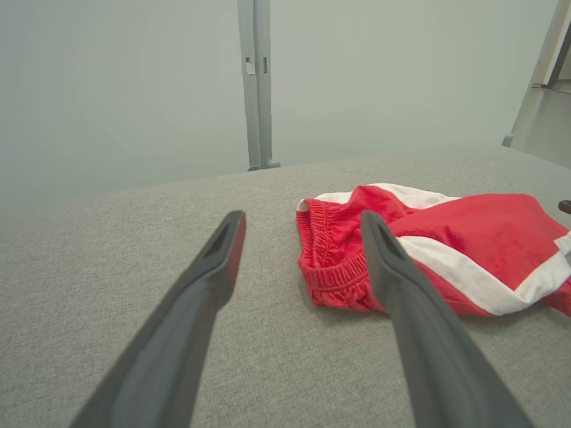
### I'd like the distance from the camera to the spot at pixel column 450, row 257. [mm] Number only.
214

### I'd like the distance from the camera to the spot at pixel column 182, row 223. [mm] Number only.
326

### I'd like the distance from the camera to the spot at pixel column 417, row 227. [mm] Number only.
245

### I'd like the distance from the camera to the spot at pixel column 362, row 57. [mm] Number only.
744

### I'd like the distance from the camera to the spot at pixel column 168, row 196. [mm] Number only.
388

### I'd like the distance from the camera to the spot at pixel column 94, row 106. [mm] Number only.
604

